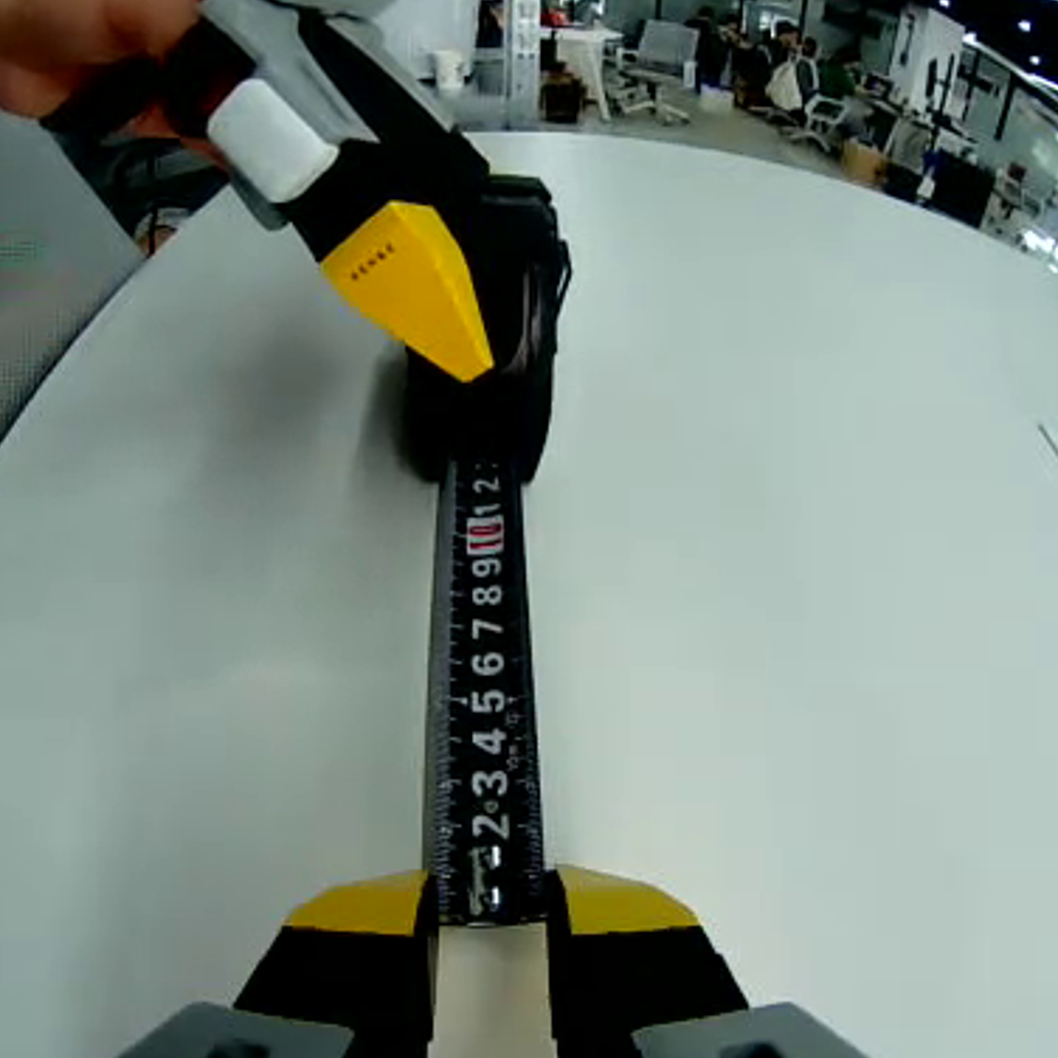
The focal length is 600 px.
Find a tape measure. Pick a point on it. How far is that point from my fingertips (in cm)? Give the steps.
Where the fingertips would meet: at (492, 864), depth ≈ 12.5 cm
Tape measure: at (485, 808), depth ≈ 11.9 cm
Ahead = object depth − fingertip depth = 11.9 − 12.5 = -0.6 cm
Right of the fingertips ≈ -0.2 cm
Down from the fingertips ≈ -1.6 cm
Total distance = √(ahead² + right² + down²) = √((-0.6)² + (-0.2)² + (-1.6)²) = 1.7 cm
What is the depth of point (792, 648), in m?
0.155
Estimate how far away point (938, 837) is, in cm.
12.0
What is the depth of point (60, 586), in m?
0.176
